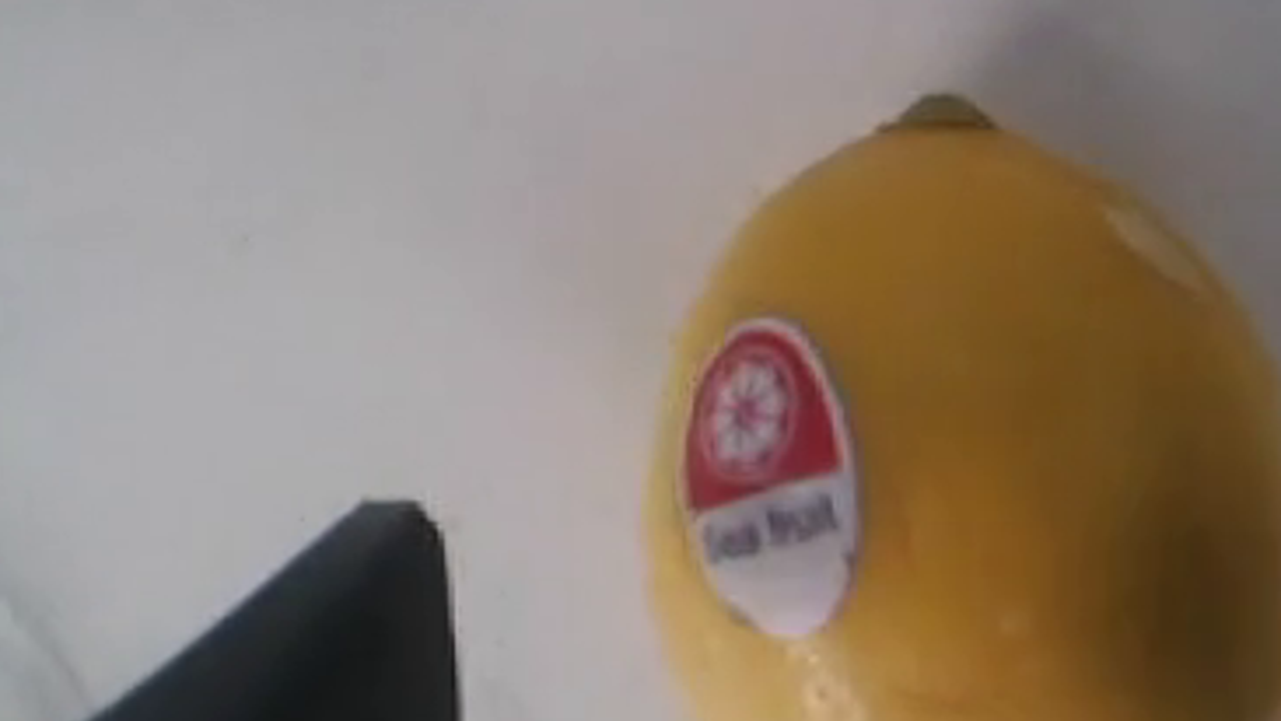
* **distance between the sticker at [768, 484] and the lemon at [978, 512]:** 16 millimetres
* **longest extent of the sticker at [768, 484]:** 23 millimetres
